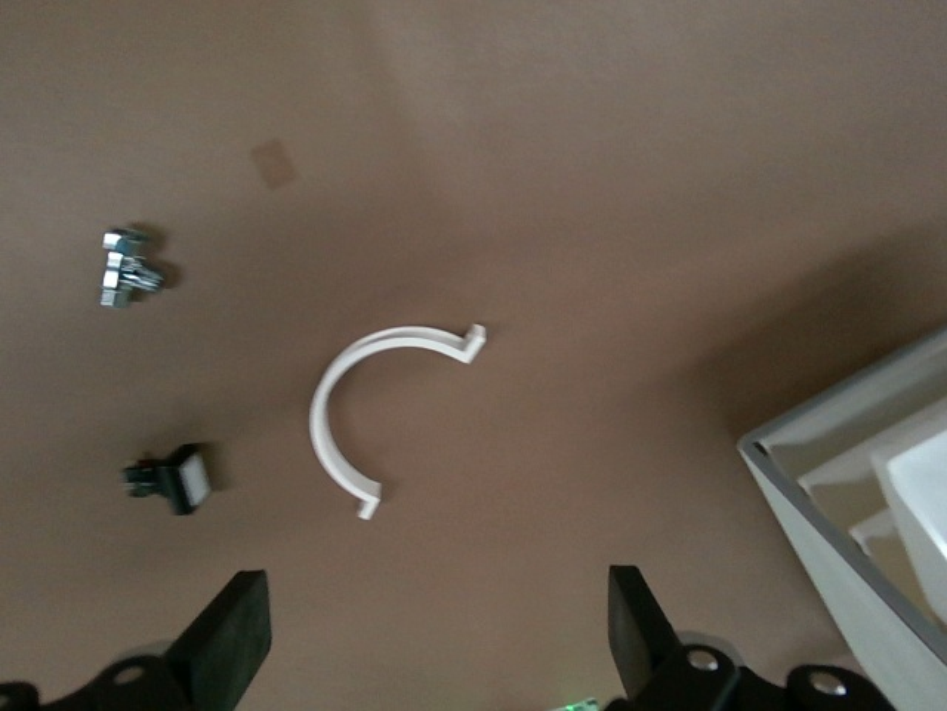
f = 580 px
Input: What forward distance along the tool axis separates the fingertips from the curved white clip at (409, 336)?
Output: 295 millimeters
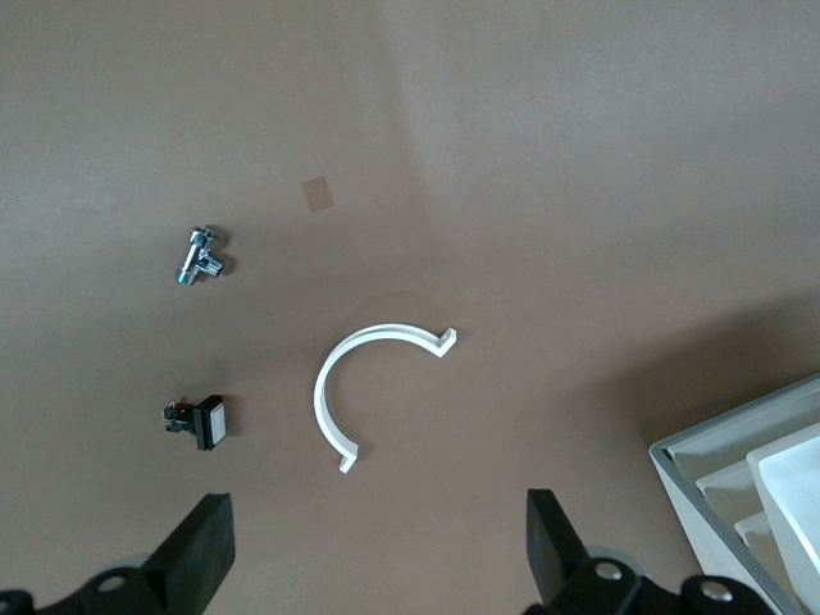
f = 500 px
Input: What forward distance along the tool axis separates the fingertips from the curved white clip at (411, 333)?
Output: 347 millimeters
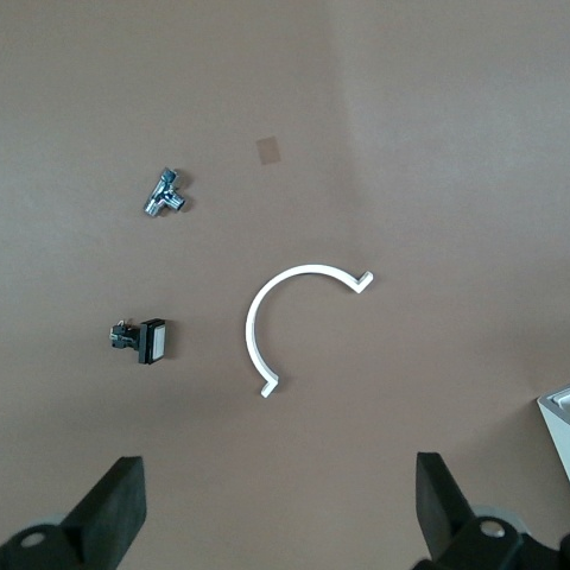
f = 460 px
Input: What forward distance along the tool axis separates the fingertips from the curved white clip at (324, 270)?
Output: 396 millimeters
